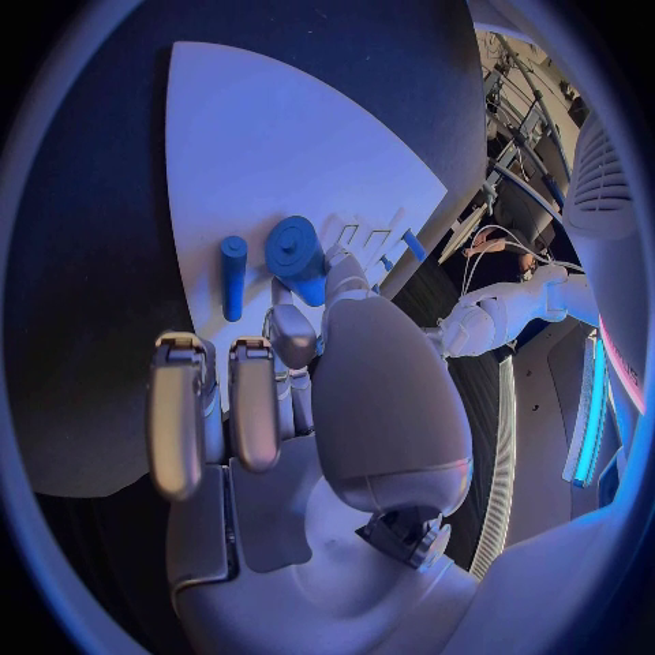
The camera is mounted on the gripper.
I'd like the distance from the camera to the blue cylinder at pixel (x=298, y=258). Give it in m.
Roughly 0.106 m.
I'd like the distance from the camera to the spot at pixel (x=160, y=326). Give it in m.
Roughly 0.093 m.
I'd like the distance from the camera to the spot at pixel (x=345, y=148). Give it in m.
Roughly 0.093 m.
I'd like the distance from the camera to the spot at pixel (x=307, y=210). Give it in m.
Roughly 0.114 m.
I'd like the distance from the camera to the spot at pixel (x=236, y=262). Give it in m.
Roughly 0.087 m.
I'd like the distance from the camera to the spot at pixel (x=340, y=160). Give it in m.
Roughly 0.098 m.
